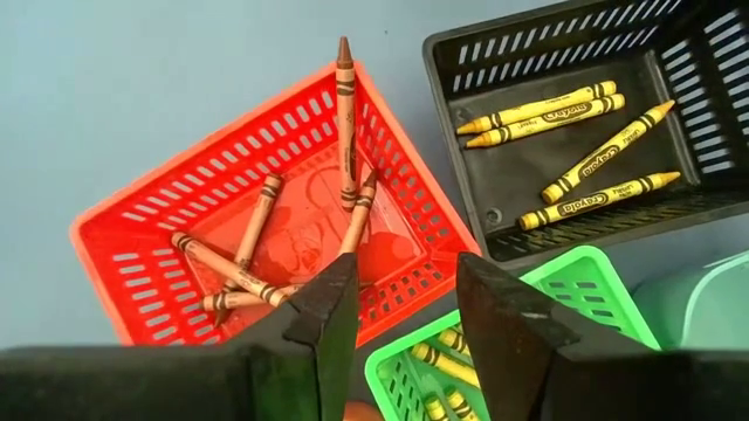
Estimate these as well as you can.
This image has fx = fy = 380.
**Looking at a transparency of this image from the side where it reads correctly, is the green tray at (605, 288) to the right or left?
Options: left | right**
right

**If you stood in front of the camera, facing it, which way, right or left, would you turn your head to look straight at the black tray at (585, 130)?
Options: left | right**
left

